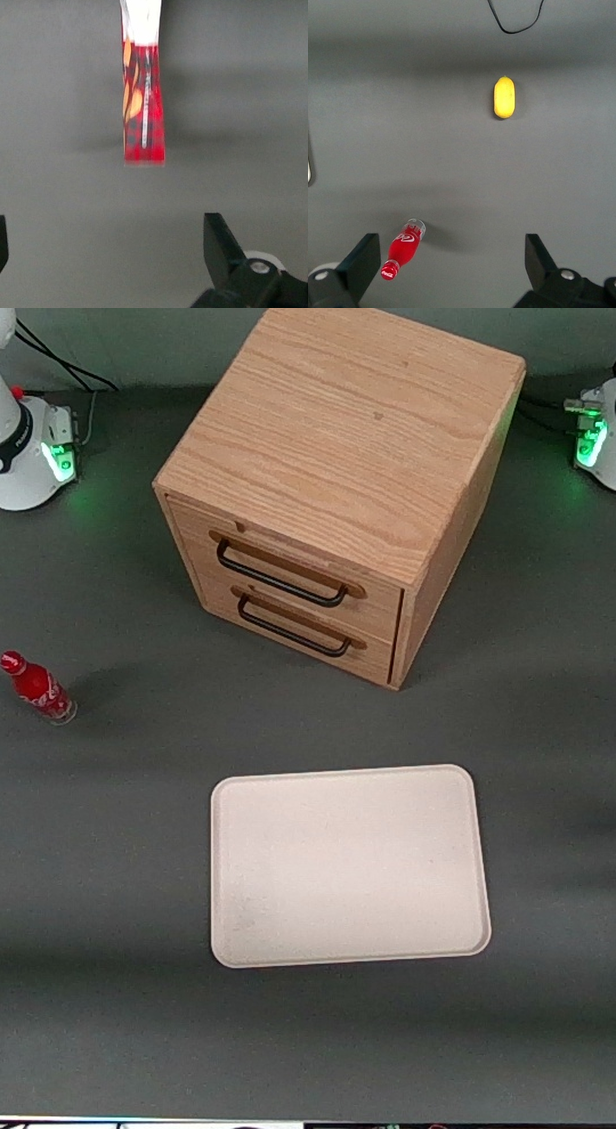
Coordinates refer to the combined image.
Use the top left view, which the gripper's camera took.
Is the box at [141, 48] inside 50 centimeters of the manipulator's finger tips?
Answer: Yep.
